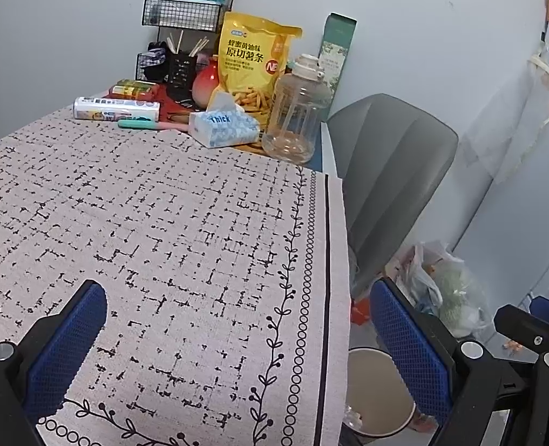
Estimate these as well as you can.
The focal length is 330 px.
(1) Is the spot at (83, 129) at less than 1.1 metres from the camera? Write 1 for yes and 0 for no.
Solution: 1
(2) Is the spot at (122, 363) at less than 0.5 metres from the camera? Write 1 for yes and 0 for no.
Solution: 1
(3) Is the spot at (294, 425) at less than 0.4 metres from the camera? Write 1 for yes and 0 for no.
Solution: 1
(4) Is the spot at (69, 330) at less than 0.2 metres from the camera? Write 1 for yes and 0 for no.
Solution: 1
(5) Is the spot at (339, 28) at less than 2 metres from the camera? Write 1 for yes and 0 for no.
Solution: 1
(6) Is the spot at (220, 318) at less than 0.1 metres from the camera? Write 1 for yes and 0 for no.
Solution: 0
